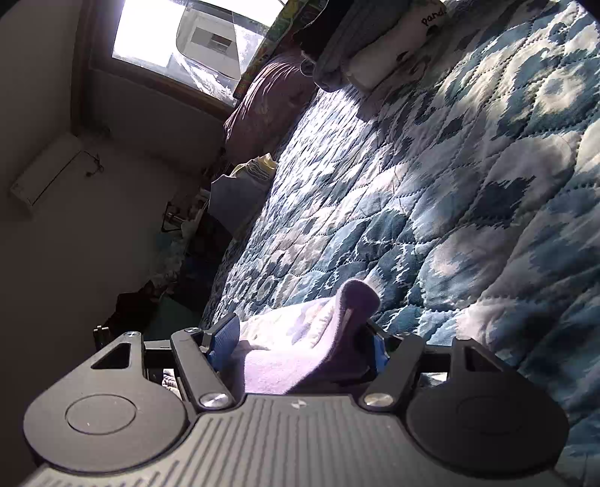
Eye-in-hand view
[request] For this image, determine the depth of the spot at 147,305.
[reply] The spot at 147,305 sits 51.6in from the camera.
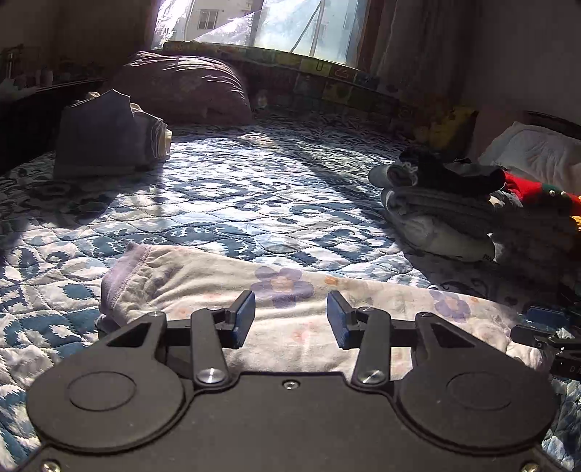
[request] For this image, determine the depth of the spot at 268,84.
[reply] The spot at 268,84 sits 56.6in from the camera.
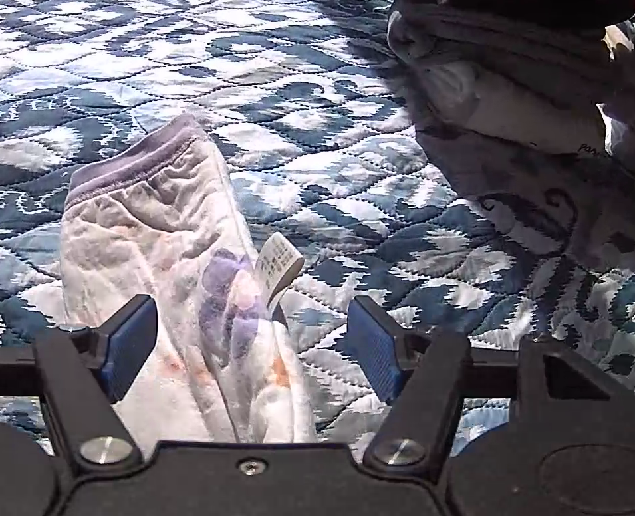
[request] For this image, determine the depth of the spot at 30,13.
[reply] The spot at 30,13 sits 15.3in from the camera.
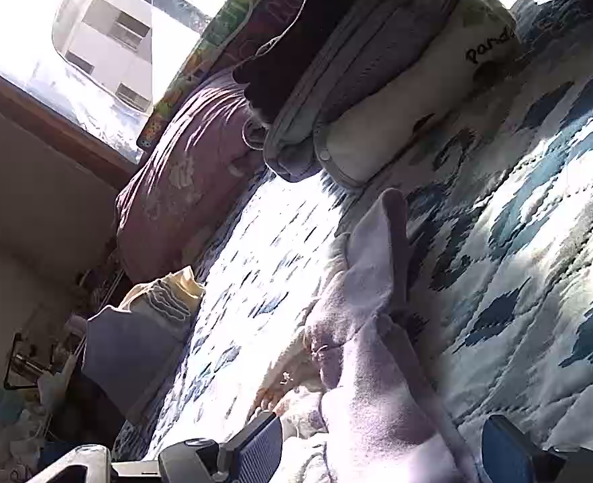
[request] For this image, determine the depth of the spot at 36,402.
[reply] The spot at 36,402 sits 66.3in from the camera.
